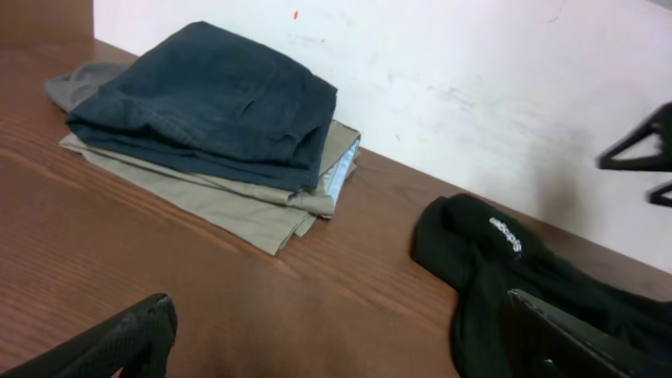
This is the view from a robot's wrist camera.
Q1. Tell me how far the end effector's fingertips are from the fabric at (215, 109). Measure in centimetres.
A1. I estimate 37.8 cm.

